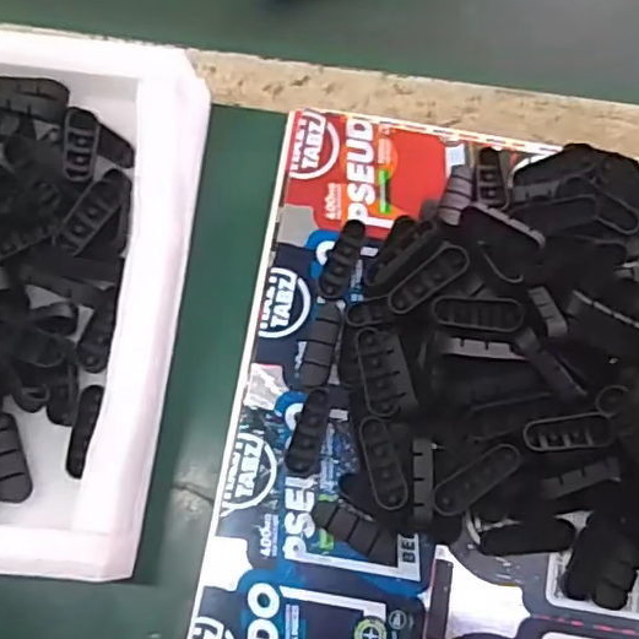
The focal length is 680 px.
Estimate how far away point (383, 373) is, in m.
0.35
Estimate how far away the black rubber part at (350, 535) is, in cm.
35.5
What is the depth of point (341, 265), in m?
0.39
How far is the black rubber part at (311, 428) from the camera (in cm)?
36.9
